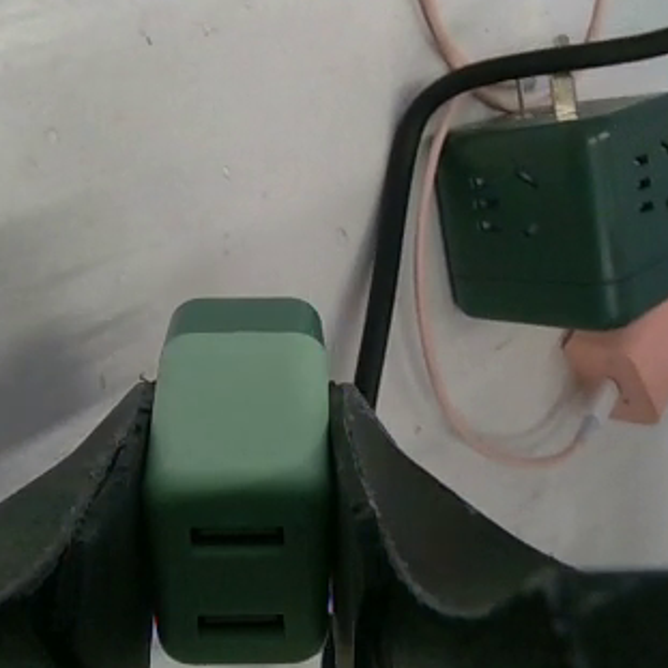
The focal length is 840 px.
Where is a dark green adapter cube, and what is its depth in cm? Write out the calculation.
Location: (568, 218)
Edge pixels: (559, 121), (580, 326)
Apparent span = √((580 − 559)² + (326 − 121)²) = 206 px
Actual span ≈ 5.5 cm
Distance from the camera = focal length × actual span ÷ apparent span = 840 × 5.5 ÷ 206 = 22.4 cm
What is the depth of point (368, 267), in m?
0.236
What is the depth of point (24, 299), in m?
0.173
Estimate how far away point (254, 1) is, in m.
0.207
